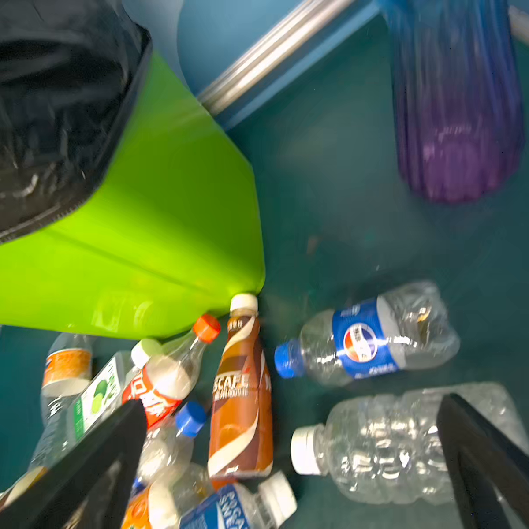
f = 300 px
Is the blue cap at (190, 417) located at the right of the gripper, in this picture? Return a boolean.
false
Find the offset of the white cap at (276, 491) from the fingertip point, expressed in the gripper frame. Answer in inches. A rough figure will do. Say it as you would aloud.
left by zero inches, down by eight inches, forward by three inches
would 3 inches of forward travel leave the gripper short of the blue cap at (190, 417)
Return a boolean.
true
